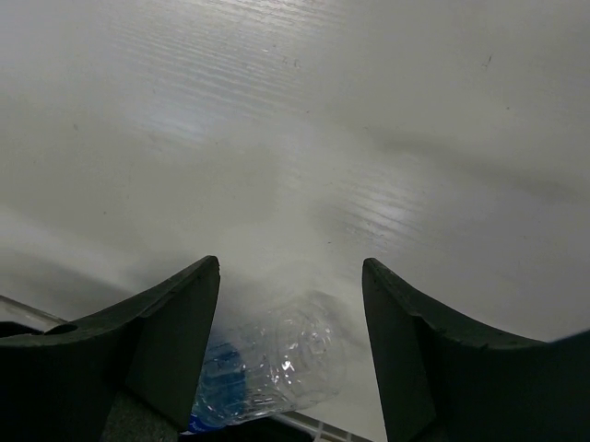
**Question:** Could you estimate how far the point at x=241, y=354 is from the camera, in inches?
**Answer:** 11.6 inches

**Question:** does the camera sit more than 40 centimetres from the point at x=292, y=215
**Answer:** no

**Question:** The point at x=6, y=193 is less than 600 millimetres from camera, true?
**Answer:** yes

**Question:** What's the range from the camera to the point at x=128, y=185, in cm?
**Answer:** 24.4 centimetres

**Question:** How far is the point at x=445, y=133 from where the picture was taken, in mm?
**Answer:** 182 millimetres

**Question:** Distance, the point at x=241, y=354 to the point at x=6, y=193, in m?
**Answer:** 0.221 metres

